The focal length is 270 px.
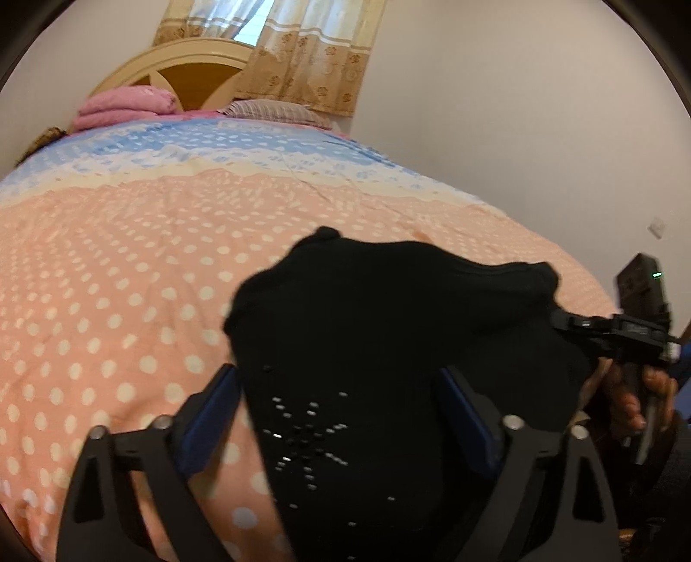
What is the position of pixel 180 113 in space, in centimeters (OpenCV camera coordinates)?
(-89.0, -104.4, 103.8)

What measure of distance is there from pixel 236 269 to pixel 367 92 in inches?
81.00

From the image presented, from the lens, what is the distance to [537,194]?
1.026 m

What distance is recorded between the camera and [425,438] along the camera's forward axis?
0.087 meters

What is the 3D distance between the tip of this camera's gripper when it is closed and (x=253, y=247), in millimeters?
109

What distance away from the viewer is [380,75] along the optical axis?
1459 mm

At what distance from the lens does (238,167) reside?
0.371 metres

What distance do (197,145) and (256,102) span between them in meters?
1.058

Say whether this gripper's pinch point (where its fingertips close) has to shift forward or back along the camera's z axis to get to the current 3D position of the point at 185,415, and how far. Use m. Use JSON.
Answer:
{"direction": "back", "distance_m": 0.061}

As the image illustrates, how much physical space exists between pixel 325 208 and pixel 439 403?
25.0 centimetres

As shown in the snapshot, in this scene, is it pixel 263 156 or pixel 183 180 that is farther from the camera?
pixel 263 156

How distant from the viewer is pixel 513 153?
1.076 m

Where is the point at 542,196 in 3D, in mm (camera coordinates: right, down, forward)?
(1072, -527, 1003)

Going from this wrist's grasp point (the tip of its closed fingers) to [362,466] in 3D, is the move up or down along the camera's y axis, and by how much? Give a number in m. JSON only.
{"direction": "down", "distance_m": 0.021}

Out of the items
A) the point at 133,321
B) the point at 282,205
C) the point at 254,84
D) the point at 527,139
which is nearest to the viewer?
the point at 133,321

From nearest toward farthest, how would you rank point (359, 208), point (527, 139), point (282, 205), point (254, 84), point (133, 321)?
point (133, 321)
point (282, 205)
point (359, 208)
point (527, 139)
point (254, 84)

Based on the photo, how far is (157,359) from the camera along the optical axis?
0.328 ft

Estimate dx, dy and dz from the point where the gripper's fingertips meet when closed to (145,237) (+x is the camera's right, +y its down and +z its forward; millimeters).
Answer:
(-160, -84, 44)

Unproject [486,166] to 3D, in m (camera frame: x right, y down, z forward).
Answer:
(0.878, -0.773, 1.251)

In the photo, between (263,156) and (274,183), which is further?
(263,156)

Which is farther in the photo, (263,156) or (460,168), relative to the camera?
(460,168)

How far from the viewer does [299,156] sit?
20.67 inches

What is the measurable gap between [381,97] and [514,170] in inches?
45.24

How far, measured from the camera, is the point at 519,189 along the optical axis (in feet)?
3.647

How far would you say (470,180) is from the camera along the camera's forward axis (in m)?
1.369

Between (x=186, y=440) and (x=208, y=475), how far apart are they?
3.0cm

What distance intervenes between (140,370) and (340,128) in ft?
6.847
